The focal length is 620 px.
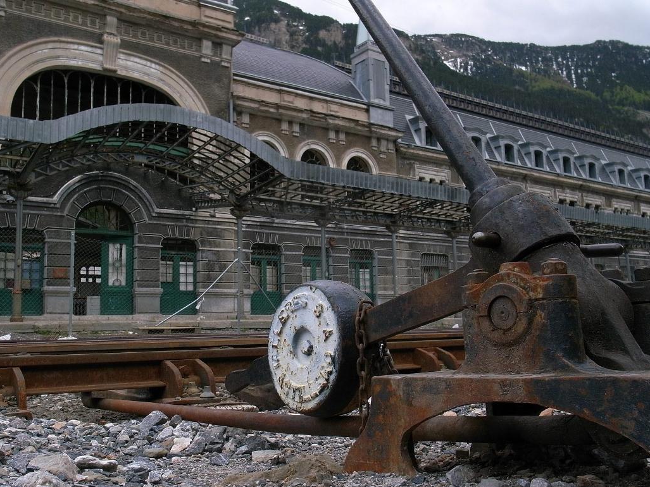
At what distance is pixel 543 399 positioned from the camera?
2353mm

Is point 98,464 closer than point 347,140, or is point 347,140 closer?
point 98,464

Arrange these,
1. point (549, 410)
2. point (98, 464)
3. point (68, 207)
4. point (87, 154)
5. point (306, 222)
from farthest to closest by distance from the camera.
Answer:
point (306, 222)
point (68, 207)
point (87, 154)
point (549, 410)
point (98, 464)

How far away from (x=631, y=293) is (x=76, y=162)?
1520cm

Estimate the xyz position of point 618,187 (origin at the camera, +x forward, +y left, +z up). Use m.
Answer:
(40.60, -19.09, 3.65)

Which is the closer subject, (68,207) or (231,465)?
(231,465)

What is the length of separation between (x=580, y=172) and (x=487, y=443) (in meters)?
40.4

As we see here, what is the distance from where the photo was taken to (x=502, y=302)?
2562 mm

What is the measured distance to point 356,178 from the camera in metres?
16.8

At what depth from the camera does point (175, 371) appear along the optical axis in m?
5.44

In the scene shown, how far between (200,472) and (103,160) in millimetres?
13376

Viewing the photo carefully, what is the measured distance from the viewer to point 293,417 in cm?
362

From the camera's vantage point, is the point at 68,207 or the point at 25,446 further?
the point at 68,207

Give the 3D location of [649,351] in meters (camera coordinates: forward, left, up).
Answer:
(3.05, -1.59, -0.53)

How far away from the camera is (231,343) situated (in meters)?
8.16

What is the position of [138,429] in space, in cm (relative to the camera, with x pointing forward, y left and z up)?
(426, 128, -128)

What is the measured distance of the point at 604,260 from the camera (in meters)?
39.1

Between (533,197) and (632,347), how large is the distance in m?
0.80

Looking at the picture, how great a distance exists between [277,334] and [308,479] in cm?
87

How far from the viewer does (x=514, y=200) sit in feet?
9.74

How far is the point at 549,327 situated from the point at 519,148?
36.9 metres

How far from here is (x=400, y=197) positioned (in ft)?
59.3

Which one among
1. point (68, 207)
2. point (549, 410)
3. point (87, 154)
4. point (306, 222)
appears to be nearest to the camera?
point (549, 410)
